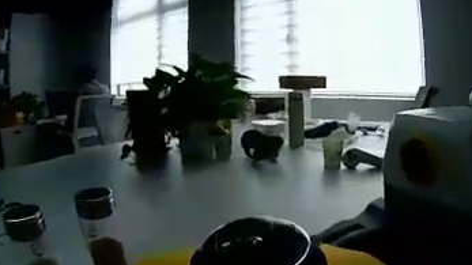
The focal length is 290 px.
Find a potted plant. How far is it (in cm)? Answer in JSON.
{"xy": [201, 98], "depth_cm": 93.5}
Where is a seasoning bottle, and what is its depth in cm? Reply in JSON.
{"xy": [93, 201], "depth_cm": 29.4}
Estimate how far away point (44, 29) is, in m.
3.64
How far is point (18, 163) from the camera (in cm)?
188.7
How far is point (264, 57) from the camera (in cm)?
260.4
